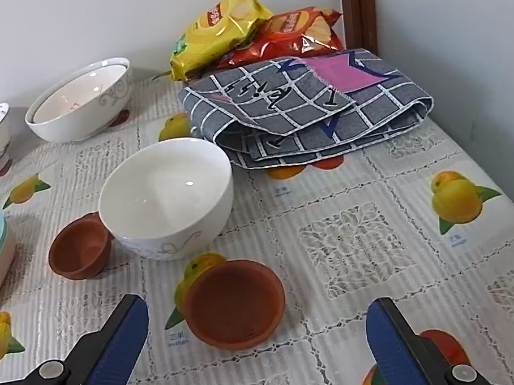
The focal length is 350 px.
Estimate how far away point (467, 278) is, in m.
0.241
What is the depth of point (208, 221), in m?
0.267
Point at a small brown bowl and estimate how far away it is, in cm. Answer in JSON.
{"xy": [235, 303], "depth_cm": 25.3}
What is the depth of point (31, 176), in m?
0.461
